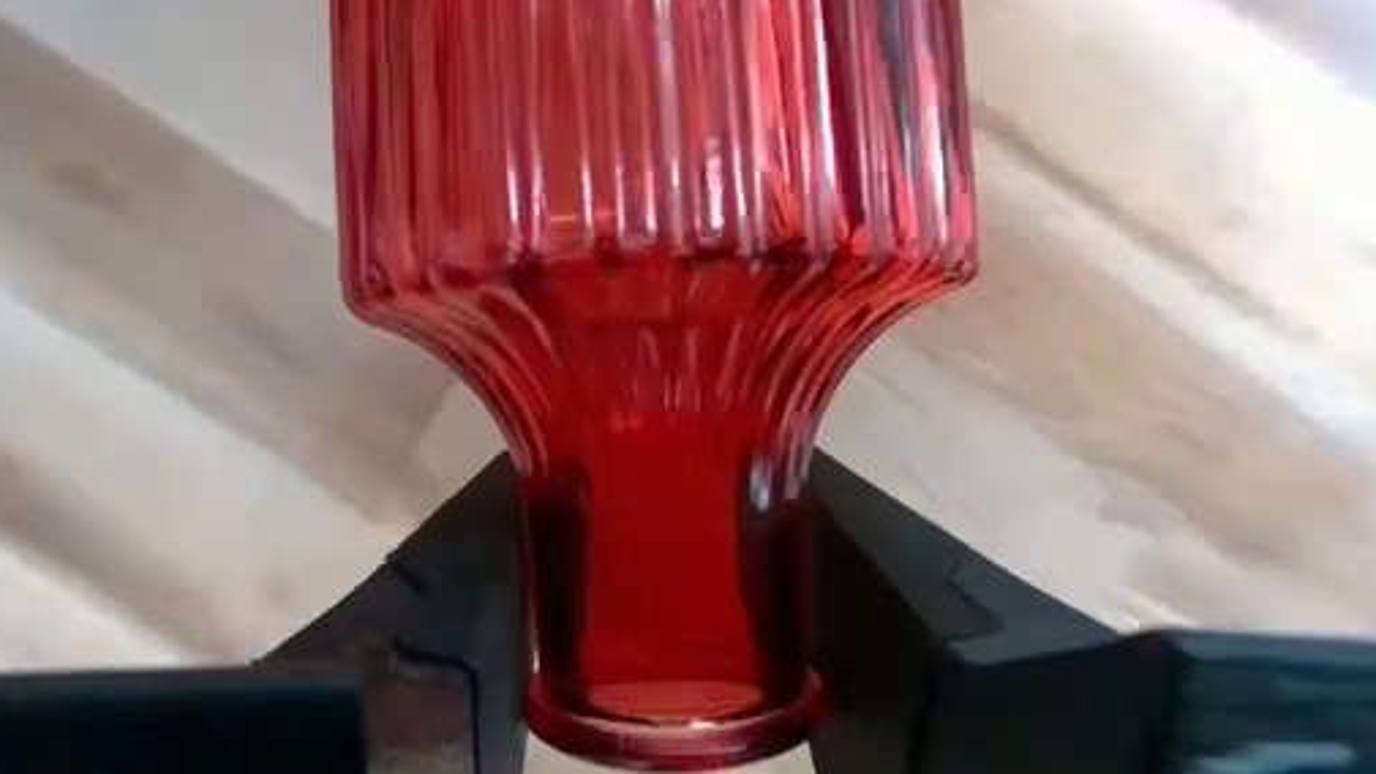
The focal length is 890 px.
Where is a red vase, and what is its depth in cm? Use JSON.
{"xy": [649, 254], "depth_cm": 7.3}
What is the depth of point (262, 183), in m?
0.174
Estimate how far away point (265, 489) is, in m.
0.175
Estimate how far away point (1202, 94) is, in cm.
17.5
